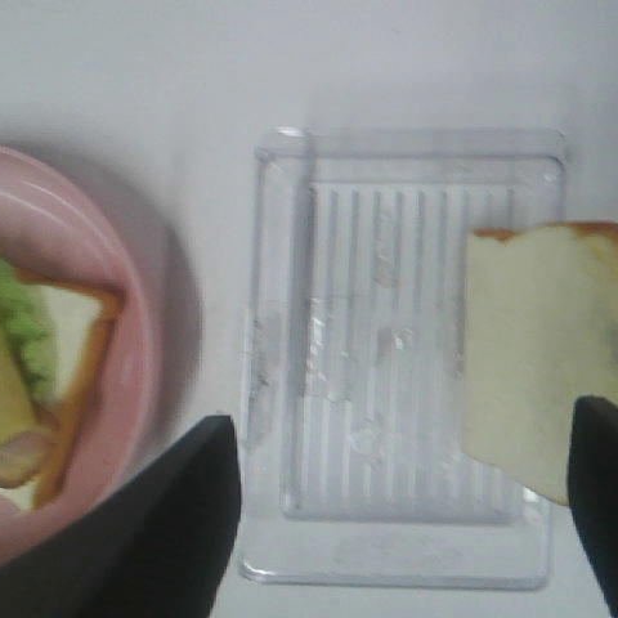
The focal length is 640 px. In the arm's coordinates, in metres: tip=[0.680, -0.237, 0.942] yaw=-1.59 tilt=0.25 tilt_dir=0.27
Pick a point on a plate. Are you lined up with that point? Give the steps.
Plate: pixel (40, 222)
Going straight down, the gripper lands at: (411, 296)
Offset right in the picture ≈ -0.183 m
Offset up in the picture ≈ 0.033 m
Picture right, in the arm's axes = (cos(yaw), sin(yaw)) = (cos(-1.59), sin(-1.59)) = (-0.019, -1.000)
Picture up, in the arm's axes = (-sin(yaw), cos(yaw)) = (1.000, -0.019)
Move = offset right · picture right + offset up · picture up = -0.183 · (-0.019, -1.000) + 0.033 · (1.000, -0.019) = (0.036, 0.182) m
Goal = tip + move = (0.680, -0.237) + (0.036, 0.182) = (0.716, -0.055) m
Distance to move = √(0.036² + 0.182²) = 0.186 m
Lined up (within 0.02 m)? 0.186 ≥ 0.02, so no
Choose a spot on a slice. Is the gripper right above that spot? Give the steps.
Slice: pixel (581, 308)
Going straight down, the gripper lands at: (411, 296)
Offset right in the picture ≈ 0.057 m
Offset up in the picture ≈ 0.013 m
Picture right, in the arm's axes = (cos(yaw), sin(yaw)) = (cos(-1.59), sin(-1.59)) = (-0.019, -1.000)
Picture up, in the arm's axes = (-sin(yaw), cos(yaw)) = (1.000, -0.019)
Move = offset right · picture right + offset up · picture up = 0.057 · (-0.019, -1.000) + 0.013 · (1.000, -0.019) = (0.012, -0.057) m
Goal = tip + move = (0.680, -0.237) + (0.012, -0.057) = (0.692, -0.294) m
Distance to move = √(0.012² + (-0.057)²) = 0.058 m
Lined up (within 0.02 m)? 0.058 ≥ 0.02, so no
